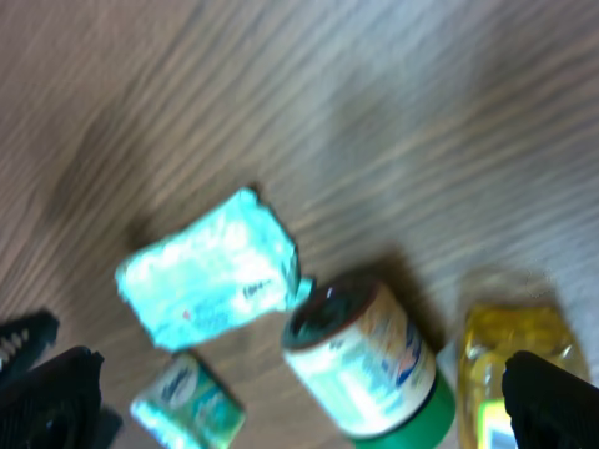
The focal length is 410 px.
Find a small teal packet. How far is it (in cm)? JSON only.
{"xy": [214, 276], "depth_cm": 24.9}
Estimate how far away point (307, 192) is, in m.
0.233
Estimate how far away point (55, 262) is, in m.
0.318
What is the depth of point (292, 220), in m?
0.243
